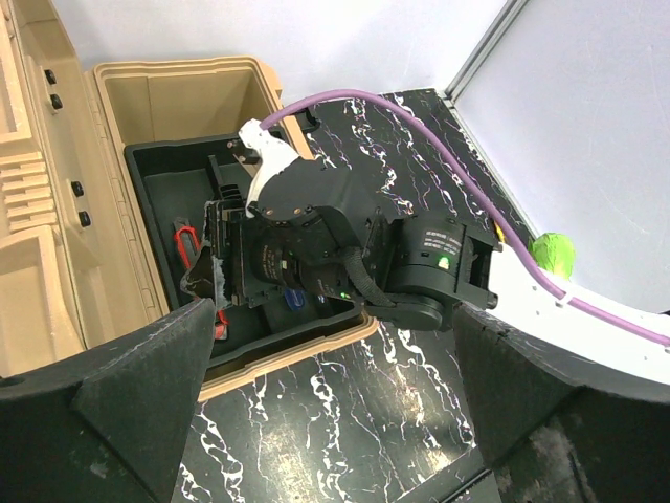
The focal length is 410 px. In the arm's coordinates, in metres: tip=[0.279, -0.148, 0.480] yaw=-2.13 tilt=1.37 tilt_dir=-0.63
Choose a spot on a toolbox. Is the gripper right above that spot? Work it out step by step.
Toolbox: at (106, 267)
Going straight down, the gripper lands at: (229, 428)
Error right in the picture ≈ -0.149 m
Error up in the picture ≈ 0.123 m
Picture right, in the arm's axes = (cos(yaw), sin(yaw)) = (cos(-2.13), sin(-2.13)) = (-0.531, -0.848)
Picture up, in the arm's axes = (-sin(yaw), cos(yaw)) = (0.848, -0.531)
Move = error right × picture right + error up × picture up = -0.149 × (-0.531, -0.848) + 0.123 × (0.848, -0.531) = (0.183, 0.061) m
New position = tip + move = (0.279, -0.148) + (0.183, 0.061) = (0.462, -0.087) m
Length of the move = √(0.183² + 0.061²) = 0.193 m
Lined up (within 0.02 m)? 0.193 ≥ 0.02, so no
